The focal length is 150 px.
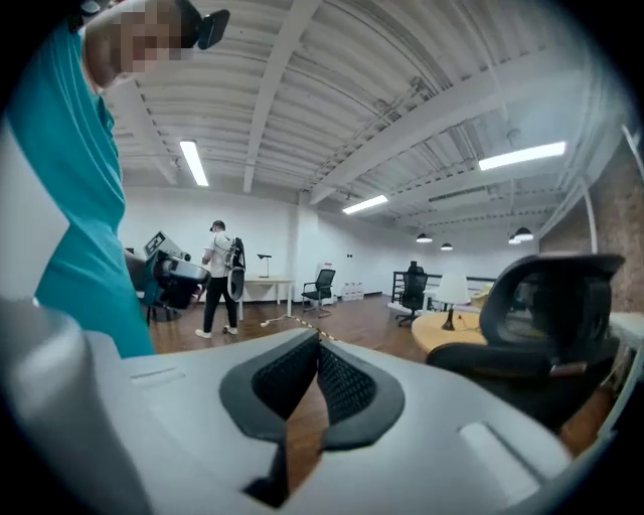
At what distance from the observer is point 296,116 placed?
176.4 centimetres

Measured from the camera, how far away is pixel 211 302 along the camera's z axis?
1.671m

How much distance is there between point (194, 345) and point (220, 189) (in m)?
3.330

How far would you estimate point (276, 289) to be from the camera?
356.6 cm

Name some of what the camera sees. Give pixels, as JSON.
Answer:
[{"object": "chair", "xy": [549, 323]}]

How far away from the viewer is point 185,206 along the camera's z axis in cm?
274.9

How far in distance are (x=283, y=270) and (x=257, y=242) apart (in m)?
0.924

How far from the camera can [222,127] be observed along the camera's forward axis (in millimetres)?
1705

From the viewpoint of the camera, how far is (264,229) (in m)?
3.545

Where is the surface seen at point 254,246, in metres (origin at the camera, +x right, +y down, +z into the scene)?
(-1.667, -0.105, 3.424)

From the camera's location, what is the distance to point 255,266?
3414mm

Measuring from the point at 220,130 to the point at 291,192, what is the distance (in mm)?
2287

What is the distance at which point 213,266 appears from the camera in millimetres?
1735

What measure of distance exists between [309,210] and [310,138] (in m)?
1.915

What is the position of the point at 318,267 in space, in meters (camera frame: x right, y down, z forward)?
(-0.140, 0.412, 3.931)
